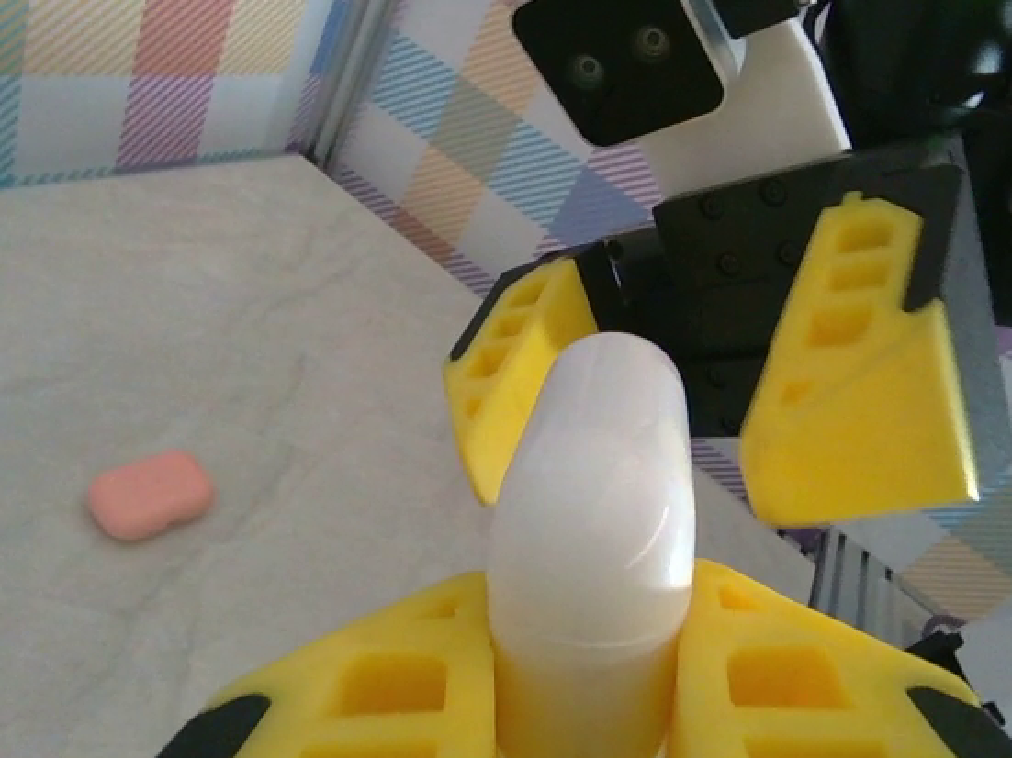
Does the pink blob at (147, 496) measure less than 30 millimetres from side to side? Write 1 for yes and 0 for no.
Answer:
0
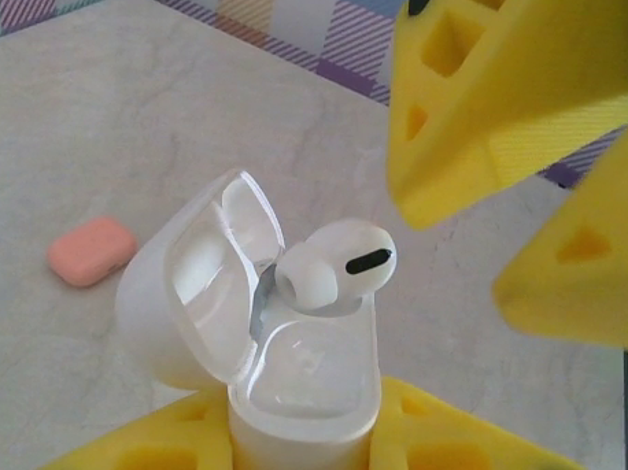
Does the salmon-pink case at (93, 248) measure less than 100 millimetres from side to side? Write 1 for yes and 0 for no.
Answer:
1
